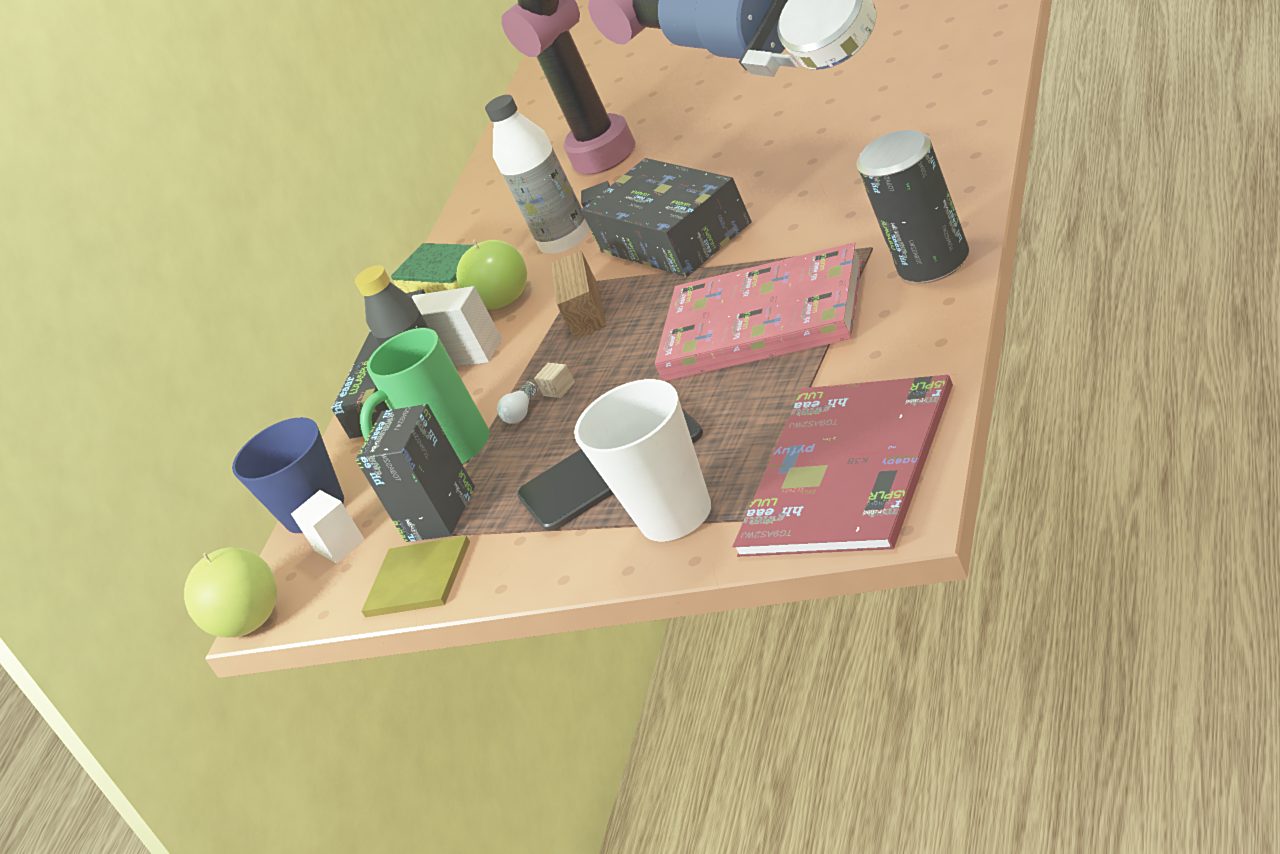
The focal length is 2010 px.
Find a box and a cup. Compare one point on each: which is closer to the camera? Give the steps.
Box: pixel (460, 324), depth: about 192.4 cm
Cup: pixel (649, 464), depth: about 155.2 cm
Compare the depths: 155.2 < 192.4
Answer: cup
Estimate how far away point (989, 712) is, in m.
2.661
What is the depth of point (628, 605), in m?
1.578
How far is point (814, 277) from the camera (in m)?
1.792
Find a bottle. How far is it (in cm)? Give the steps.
Position in the image: (535, 178)
Edge pixels: (507, 185), (558, 160)
Span in pixels = sqrt((558 - 507)^2 + (185 - 160)^2) = 57 px
True span: about 5.7 cm
Distance from the camera = focal length * true span / span in pixels = 2010 * 5.7 / 57 = 201.0 cm
